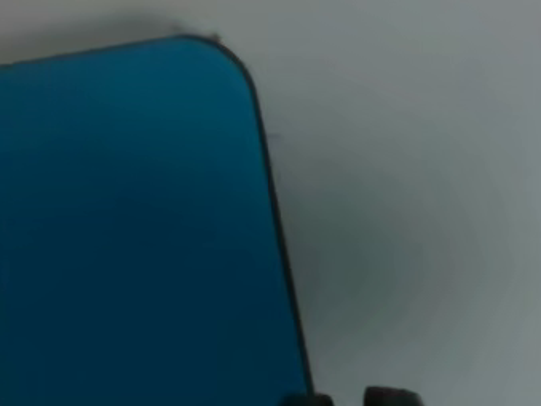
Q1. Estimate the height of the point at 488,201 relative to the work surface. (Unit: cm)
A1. about 0cm

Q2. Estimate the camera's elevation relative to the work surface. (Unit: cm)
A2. about 17cm

